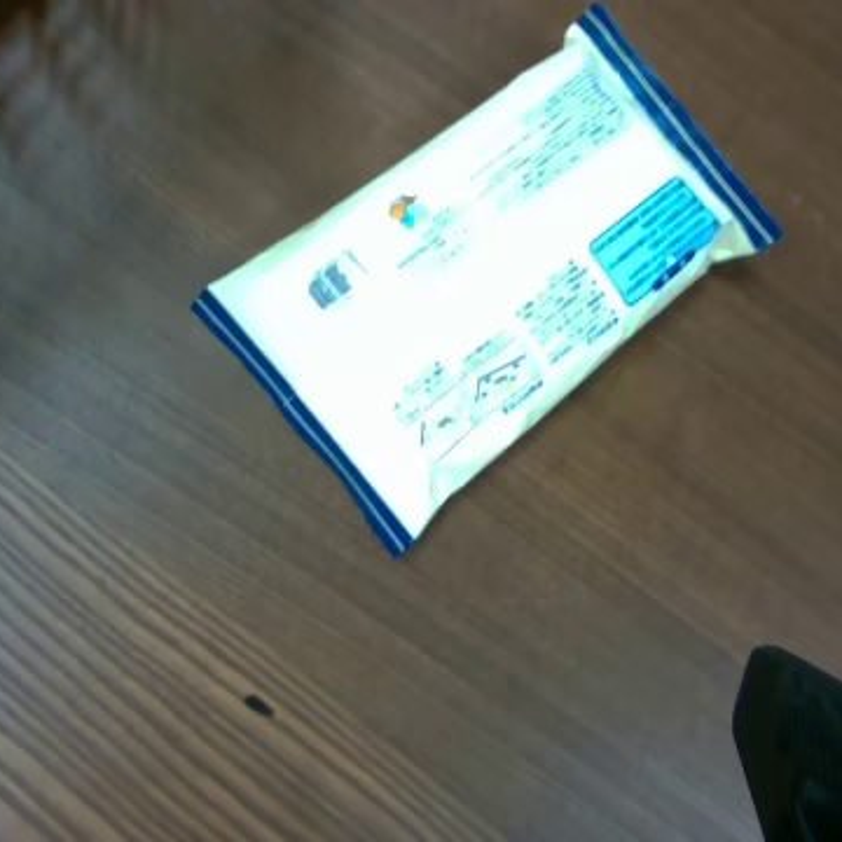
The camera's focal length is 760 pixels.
- L/R of the packet at (433, 312) w.r.t. gripper: right
- the packet at (433, 312) depth (millimeters): 326
